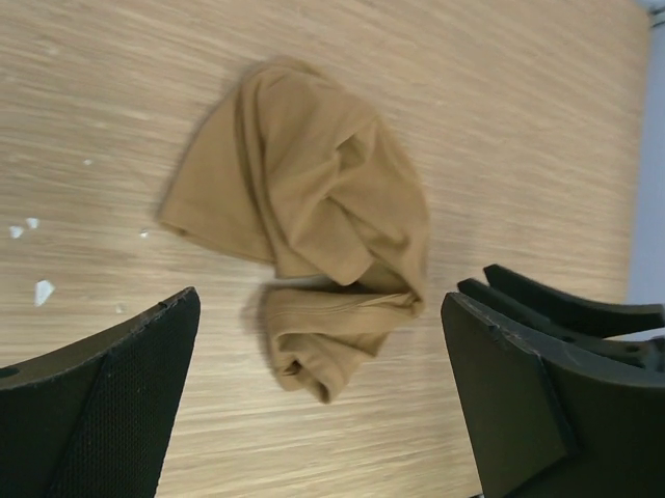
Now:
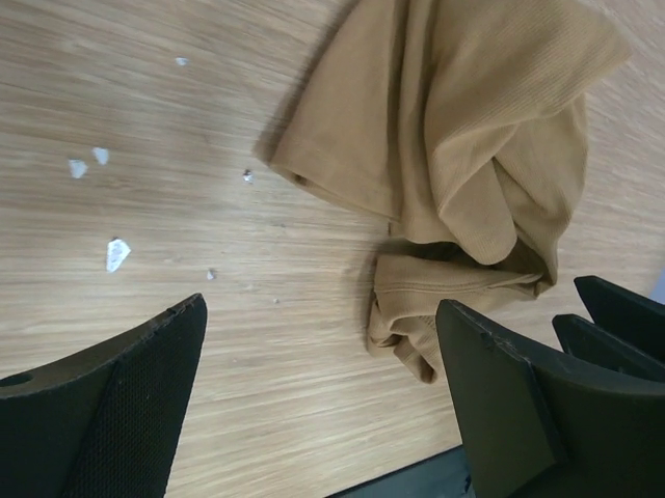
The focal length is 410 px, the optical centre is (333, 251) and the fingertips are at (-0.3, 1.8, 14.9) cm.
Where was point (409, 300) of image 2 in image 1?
[286, 321]
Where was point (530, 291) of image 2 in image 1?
[406, 310]
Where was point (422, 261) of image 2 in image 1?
[300, 291]
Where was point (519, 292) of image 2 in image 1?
[391, 310]
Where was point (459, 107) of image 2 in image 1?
[282, 166]
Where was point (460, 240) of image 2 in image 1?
[317, 265]
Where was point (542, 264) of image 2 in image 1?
[406, 284]
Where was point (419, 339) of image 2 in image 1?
[308, 358]
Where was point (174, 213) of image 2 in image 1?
[87, 261]
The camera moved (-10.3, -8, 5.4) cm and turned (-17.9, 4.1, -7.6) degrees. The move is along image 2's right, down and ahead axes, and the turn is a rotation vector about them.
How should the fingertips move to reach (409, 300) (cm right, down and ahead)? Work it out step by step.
Match in image 1: (286, 321)
Lens distortion: small
Corrected for the turn = (286, 321) rotated by (17.9, -4.1, 7.6) degrees = (256, 183)
Parallax in x = 256 - 409 = -153 px
Pixels from centre = 256 - 333 = -77 px
Depth = (focal length · move right - pixels from centre · move ahead) / parallax = (410 · (-10.3) - (-77) · 5.4) / (-153) = (-4223 - (-415.8)) / (-153) = -3807.2 / (-153) = 24.9 cm
Right of the camera = (x - centre x) · depth / focal length = (409 - 333) · 24.9 / 410 = 4.6 cm
Down from the camera = (y - centre y) · depth / focal length = (300 - 251) · 24.9 / 410 = 3.0 cm
Offset = (right, down, depth) - fingertips = (4.6, 3.0, 24.9) - (-0.3, 1.8, 14.9) = (4.9, 1.2, 10.0) cm
Between the fingers? no
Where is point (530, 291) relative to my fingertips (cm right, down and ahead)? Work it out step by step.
Match in image 1: (406, 310)
Lens distortion: small
Corrected for the turn = (406, 310) rotated by (17.9, -4.1, 7.6) degrees = (376, 188)
Parallax in x = 376 - 530 = -154 px
Pixels from centre = 376 - 333 = 43 px
Depth = (focal length · move right - pixels from centre · move ahead) / parallax = (410 · (-10.3) - 43 · 5.4) / (-154) = (-4223 - 232.2) / (-154) = -4455.2 / (-154) = 28.9 cm
Right of the camera = (x - centre x) · depth / focal length = (530 - 333) · 28.9 / 410 = 13.9 cm
Down from the camera = (y - centre y) · depth / focal length = (291 - 251) · 28.9 / 410 = 2.8 cm
Offset = (right, down, depth) - fingertips = (13.9, 2.8, 28.9) - (-0.3, 1.8, 14.9) = (14.2, 1.0, 14.0) cm
Between the fingers? no
